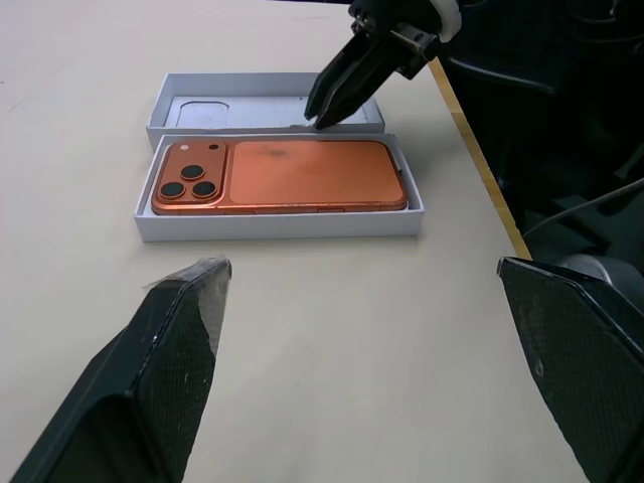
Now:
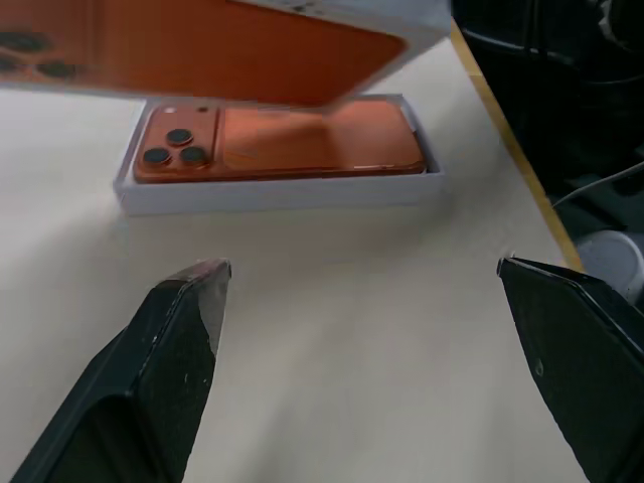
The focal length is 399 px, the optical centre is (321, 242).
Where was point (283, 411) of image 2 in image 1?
[282, 416]
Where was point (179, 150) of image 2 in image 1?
[192, 184]
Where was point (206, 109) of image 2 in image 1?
[217, 146]
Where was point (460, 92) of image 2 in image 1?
[441, 129]
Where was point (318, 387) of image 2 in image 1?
[312, 396]
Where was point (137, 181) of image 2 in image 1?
[154, 212]
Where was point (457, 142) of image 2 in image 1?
[438, 177]
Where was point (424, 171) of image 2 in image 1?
[406, 208]
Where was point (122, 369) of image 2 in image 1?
on the gripper
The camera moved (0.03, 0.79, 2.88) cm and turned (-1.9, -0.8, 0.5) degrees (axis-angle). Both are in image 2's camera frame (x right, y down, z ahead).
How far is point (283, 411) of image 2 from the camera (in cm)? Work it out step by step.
Same point in image 1: (282, 416)
Lens distortion: small
With the camera's turn undone = (282, 416) rotated by (1.9, 0.8, -0.5) degrees = (290, 401)
Disparity in y = 401 - 411 = -10 px
Pixels from centre = 401 - 242 = 159 px
Depth = (focal length * move down - pixels from centre * move ahead) / disparity = (399 * 0.79 - 159 * 2.88) / (-10) = (315.21 - 457.92) / (-10) = -142.71 / (-10) = 14.3 cm
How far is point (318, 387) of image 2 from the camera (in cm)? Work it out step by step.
Same point in image 1: (312, 396)
Lens distortion: small
With the camera's turn undone = (312, 396) rotated by (1.9, 0.8, -0.5) degrees = (319, 381)
Disparity in y = 381 - 387 = -6 px, too small to triangulate
Depth by eye: about 15.1 cm
